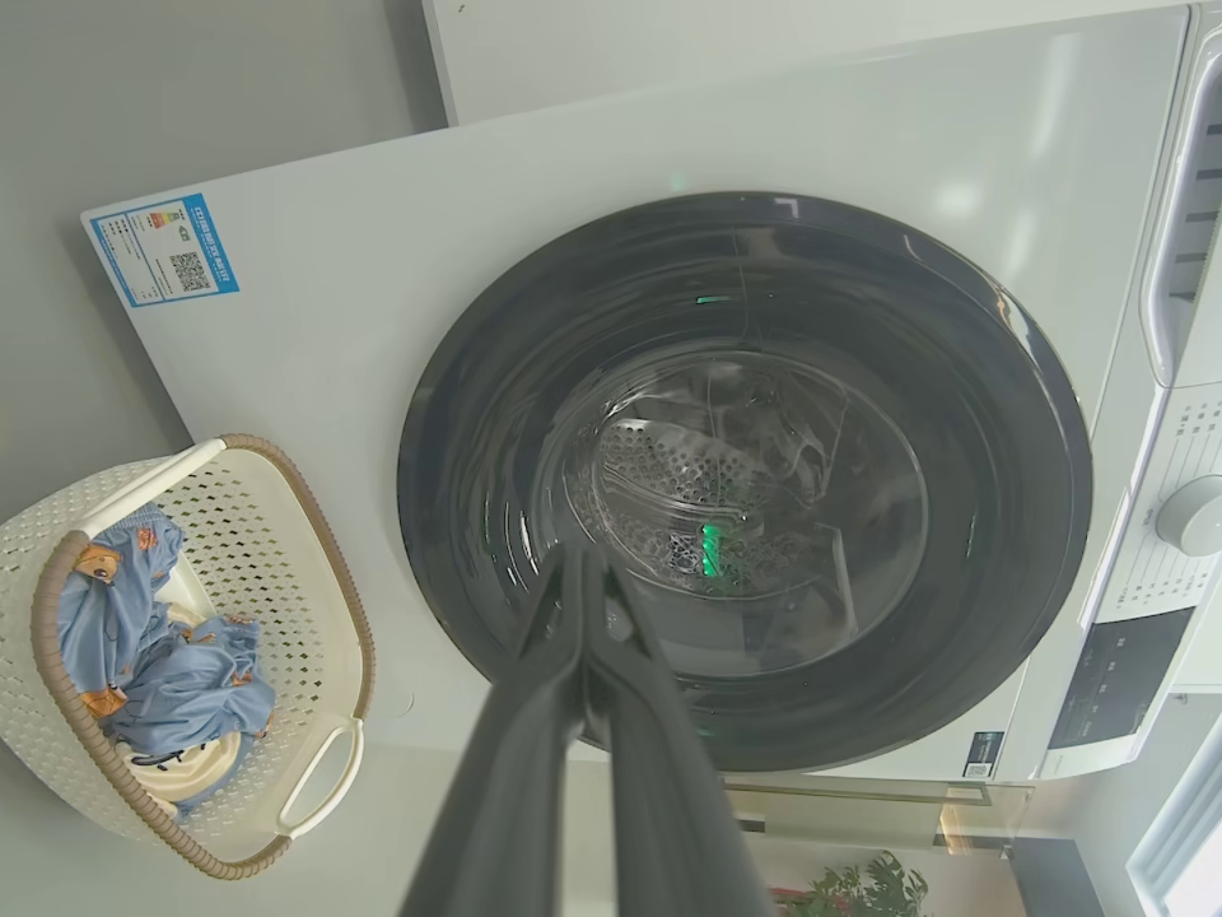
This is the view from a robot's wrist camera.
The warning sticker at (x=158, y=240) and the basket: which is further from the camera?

the basket

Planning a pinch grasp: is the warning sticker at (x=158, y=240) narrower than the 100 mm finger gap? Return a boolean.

true

